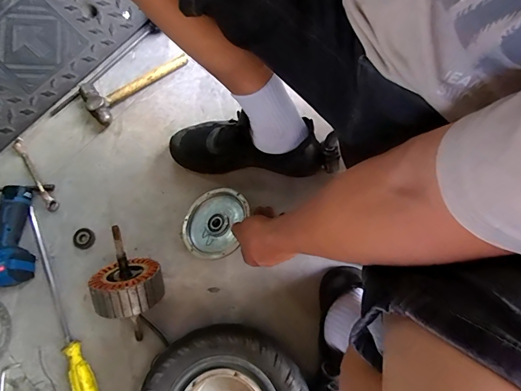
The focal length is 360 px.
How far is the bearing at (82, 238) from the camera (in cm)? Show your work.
Opposite edges: (72, 238), (95, 238)
Physical span ≈ 4.3 cm
Span in the image = 95 − 72 = 23 px
Distance = focal length × physical span ÷ span in the image = 360 × 4.3 ÷ 23 = 67.3 cm
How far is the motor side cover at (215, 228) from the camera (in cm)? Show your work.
Opposite edges: (215, 188), (215, 259)
Physical span ≈ 12.7 cm
Span in the image = 259 − 188 = 71 px
Distance = focal length × physical span ÷ span in the image = 360 × 12.7 ÷ 71 = 64.4 cm
